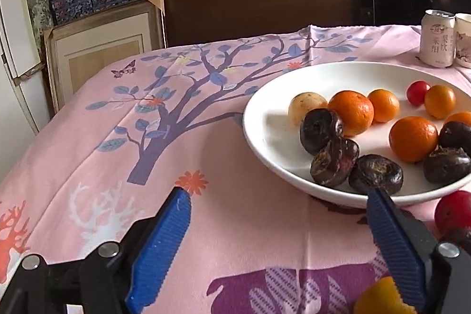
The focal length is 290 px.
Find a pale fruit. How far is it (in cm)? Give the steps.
Pixel: (306, 107)
Edge pixels: (288, 117), (320, 94)
Size in pixels = √((320 - 288)² + (117 - 94)²) = 39 px
Real size ≈ 4.0 cm
Depth = focal length × real size / size in pixels = 290 × 4.0 / 39 = 29.7 cm
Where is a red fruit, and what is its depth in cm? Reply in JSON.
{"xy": [459, 211], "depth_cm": 16.5}
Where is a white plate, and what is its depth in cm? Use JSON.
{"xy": [268, 133], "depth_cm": 29.4}
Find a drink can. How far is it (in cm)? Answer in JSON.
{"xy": [438, 39], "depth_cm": 41.2}
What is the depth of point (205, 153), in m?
0.292
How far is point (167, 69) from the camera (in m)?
0.502
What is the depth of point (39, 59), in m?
1.050
